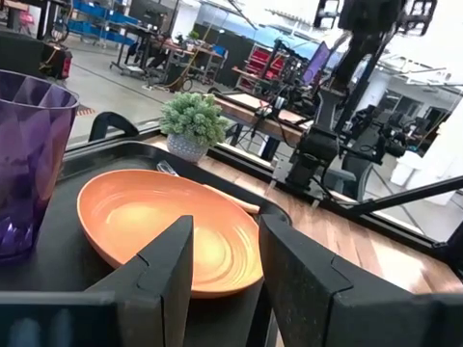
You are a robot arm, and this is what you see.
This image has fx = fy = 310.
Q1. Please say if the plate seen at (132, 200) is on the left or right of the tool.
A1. Left.

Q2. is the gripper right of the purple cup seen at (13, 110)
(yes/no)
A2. Yes.

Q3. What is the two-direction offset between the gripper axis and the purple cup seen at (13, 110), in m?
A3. Left 0.140 metres, up 0.025 metres.

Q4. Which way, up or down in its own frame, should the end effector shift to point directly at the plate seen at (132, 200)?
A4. Down.

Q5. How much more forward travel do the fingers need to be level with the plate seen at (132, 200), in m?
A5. Roughly 0.314 metres.

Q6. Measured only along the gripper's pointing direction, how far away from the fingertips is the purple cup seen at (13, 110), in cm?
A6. Roughly 12.0 centimetres.

